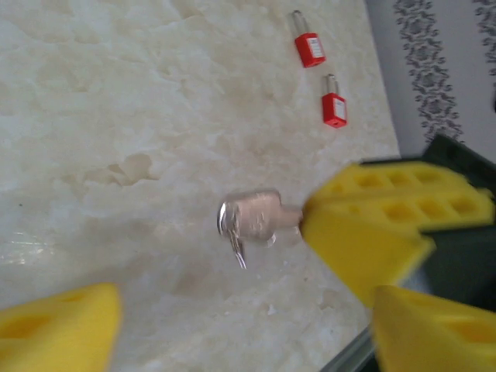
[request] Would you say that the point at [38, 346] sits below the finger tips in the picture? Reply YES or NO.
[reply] YES
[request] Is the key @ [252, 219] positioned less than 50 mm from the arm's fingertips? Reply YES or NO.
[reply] YES
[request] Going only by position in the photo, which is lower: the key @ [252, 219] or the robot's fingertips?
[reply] the robot's fingertips
